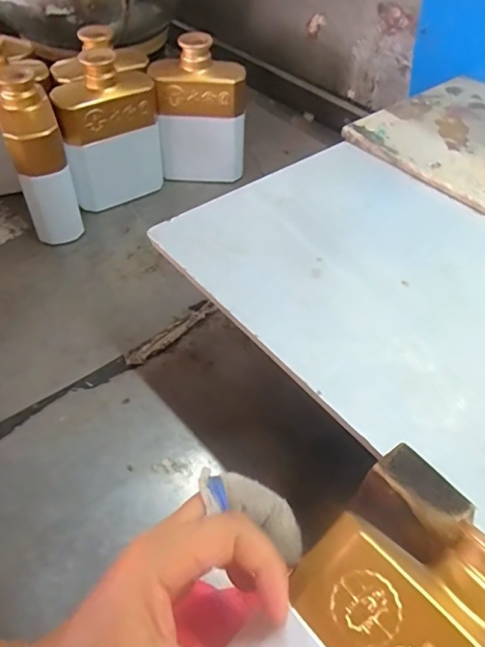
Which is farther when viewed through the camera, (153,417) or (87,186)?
(87,186)

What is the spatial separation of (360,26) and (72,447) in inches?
25.17

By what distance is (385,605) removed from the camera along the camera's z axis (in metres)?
0.188

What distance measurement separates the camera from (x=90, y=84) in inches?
19.15

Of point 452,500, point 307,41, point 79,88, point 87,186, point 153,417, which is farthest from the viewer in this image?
point 307,41

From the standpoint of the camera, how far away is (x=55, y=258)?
531mm

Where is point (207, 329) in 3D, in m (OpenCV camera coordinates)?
(-0.035, 0.006, 0.479)

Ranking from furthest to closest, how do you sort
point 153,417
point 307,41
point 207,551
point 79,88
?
point 307,41 → point 79,88 → point 153,417 → point 207,551

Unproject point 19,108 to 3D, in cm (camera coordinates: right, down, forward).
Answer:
(-21.6, -20.8, 46.1)

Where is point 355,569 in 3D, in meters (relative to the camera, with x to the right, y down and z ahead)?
(0.047, 0.101, 0.197)

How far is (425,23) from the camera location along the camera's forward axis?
1.875 ft

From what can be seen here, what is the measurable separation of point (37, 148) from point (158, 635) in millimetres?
433

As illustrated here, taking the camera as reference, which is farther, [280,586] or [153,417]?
[153,417]

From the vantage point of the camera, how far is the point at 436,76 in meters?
0.610

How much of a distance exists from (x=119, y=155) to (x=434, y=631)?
52.6cm

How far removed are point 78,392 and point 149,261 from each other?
0.577ft

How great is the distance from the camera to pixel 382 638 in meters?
0.185

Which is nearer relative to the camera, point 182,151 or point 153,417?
point 153,417

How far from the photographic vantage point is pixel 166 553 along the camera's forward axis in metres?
0.201

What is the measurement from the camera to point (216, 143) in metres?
0.570

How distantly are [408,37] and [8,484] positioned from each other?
664 millimetres

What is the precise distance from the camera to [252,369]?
1.502ft

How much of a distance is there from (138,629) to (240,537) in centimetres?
5.2
